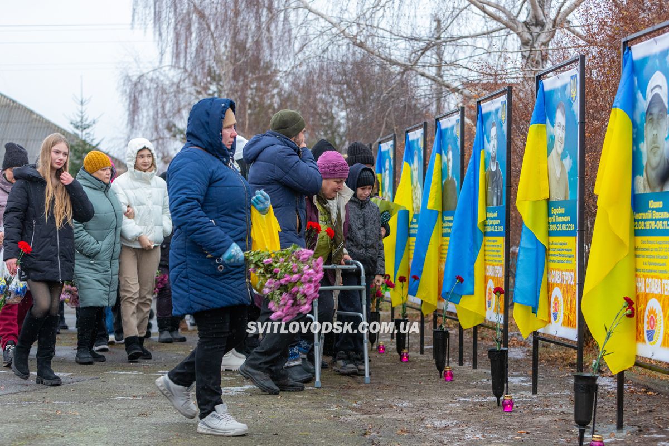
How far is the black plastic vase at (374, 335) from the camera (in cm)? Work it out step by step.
Endpoints: (374, 311), (372, 345)
Actual size ≈ 39.0 cm
Size in pixels = √((374 − 372)² + (345 − 311)²) = 34 px
Focal length ≈ 850 px
Distance from the camera = focal length × actual size ÷ size in pixels = 850 × 39.0 ÷ 34 = 975.0 cm
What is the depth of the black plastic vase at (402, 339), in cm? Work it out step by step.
Endpoints: (401, 318), (401, 356)
Actual size ≈ 39.9 cm
Size in pixels = 356 − 318 = 38 px
Distance from the camera = focal length × actual size ÷ size in pixels = 850 × 39.9 ÷ 38 = 892.5 cm
